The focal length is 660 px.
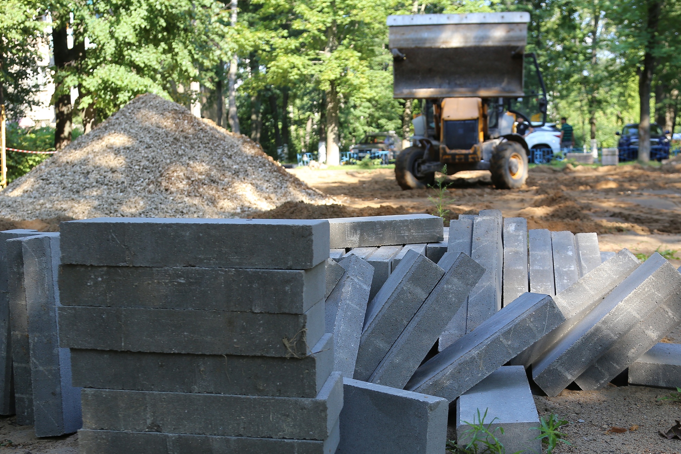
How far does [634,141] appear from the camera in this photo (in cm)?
2906

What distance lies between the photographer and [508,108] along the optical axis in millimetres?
16120

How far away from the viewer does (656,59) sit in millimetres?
23562

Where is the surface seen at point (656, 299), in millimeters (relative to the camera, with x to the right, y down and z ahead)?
(1771, 407, 3643)

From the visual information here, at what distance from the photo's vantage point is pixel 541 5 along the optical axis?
32490 mm

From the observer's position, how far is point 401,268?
12.3ft

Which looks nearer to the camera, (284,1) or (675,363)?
(675,363)

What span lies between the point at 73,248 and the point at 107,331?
354 mm

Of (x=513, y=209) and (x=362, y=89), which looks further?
(x=362, y=89)

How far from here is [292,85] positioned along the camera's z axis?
1234 inches

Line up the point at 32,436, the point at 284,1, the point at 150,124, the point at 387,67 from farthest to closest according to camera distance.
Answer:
the point at 387,67, the point at 284,1, the point at 150,124, the point at 32,436

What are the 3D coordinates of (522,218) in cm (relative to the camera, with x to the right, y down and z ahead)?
(161, -7, 577)

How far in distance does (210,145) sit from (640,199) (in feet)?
30.2

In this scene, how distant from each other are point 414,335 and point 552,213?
7.66m

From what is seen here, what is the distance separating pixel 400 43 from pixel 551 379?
11.7 m

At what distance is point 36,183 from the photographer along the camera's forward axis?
1283 cm

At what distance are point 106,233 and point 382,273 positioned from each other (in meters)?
2.12

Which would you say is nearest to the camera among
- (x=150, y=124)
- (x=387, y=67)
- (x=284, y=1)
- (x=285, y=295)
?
(x=285, y=295)

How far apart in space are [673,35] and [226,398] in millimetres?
24652

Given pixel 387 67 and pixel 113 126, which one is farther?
pixel 387 67

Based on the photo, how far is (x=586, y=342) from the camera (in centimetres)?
372

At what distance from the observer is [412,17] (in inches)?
561

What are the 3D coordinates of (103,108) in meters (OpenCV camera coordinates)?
(-7.37, -3.68, 20.57)
